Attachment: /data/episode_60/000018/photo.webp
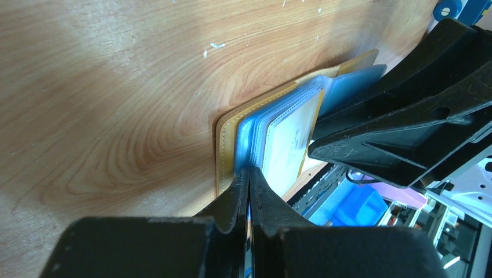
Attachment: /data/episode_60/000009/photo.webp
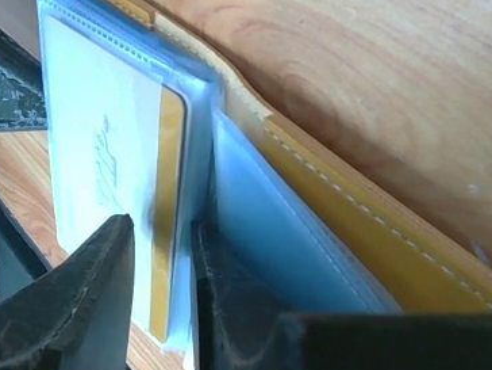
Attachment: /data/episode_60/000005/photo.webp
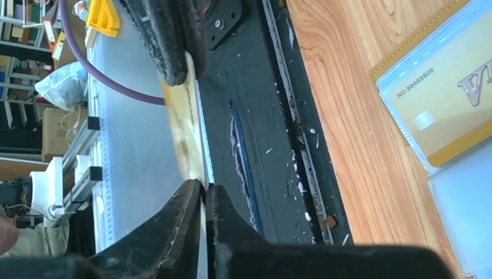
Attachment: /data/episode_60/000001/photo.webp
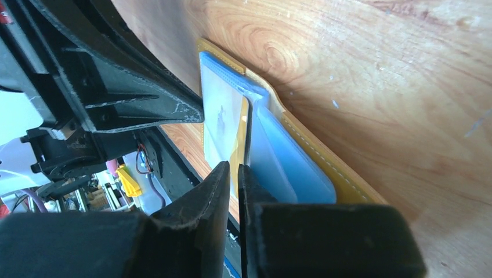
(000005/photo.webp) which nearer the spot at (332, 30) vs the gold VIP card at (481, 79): the gold VIP card at (481, 79)
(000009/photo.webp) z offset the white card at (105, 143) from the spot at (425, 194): 5 centimetres
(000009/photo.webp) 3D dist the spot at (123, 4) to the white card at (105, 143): 4 centimetres
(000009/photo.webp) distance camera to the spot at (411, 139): 10 centimetres
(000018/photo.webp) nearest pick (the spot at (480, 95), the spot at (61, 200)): the spot at (61, 200)
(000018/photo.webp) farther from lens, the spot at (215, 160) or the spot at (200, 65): the spot at (215, 160)
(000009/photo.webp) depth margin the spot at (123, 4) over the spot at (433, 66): 5 centimetres
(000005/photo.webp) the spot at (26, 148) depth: 420 centimetres
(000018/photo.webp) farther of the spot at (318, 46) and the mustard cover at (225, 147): the spot at (318, 46)
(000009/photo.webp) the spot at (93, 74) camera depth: 14 centimetres
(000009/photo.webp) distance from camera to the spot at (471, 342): 4 centimetres
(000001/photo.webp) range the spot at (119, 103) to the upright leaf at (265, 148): 11 centimetres
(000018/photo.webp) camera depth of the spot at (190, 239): 3 centimetres
